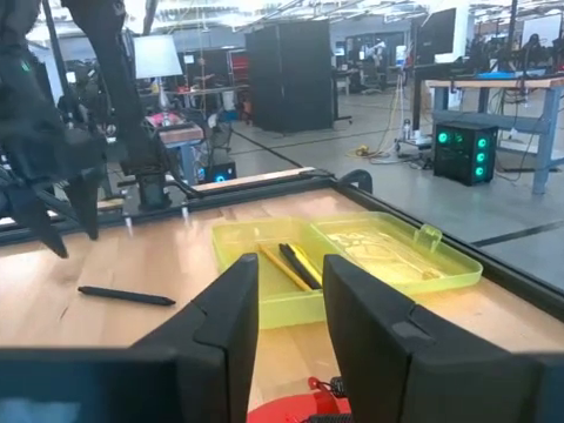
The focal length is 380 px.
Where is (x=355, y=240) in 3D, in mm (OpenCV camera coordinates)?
(107, 42, 563)

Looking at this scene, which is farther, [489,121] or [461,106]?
[461,106]

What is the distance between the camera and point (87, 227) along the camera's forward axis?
1.420ft

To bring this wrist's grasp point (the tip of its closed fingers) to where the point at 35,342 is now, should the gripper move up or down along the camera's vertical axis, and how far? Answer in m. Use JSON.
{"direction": "down", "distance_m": 0.121}

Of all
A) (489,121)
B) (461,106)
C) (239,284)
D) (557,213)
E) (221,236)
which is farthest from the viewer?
(461,106)

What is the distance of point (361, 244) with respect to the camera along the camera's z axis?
54.9 cm

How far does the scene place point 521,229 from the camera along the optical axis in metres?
2.548

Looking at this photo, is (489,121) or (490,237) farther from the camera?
(489,121)

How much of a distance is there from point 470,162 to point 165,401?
3.834m

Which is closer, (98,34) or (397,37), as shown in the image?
(98,34)

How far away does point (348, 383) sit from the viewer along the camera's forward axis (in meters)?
0.085

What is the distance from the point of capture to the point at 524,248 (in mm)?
2327

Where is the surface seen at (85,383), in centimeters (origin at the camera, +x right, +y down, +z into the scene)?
(-1.8, 1.6, 3.3)

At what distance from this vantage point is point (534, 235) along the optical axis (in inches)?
97.69

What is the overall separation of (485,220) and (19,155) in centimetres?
291.2

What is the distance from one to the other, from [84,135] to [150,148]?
1.031ft

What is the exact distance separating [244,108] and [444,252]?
16.579 ft

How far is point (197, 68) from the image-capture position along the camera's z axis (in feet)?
15.359

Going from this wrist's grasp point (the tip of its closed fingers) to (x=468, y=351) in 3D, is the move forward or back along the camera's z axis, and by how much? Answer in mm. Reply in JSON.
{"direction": "back", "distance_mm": 53}

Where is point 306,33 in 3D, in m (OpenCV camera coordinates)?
(0.315, -2.392, 5.064)

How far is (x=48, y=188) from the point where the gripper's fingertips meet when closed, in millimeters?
355

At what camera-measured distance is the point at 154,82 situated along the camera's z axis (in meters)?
2.133

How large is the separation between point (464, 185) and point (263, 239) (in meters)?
3.420

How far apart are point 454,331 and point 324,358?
0.299 m

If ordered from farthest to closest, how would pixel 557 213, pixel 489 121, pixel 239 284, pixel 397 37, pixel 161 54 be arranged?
1. pixel 397 37
2. pixel 489 121
3. pixel 557 213
4. pixel 161 54
5. pixel 239 284

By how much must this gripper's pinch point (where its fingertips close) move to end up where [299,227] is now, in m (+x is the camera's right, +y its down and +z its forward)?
(0.021, 0.005, 0.457)

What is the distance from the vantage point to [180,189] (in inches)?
30.76
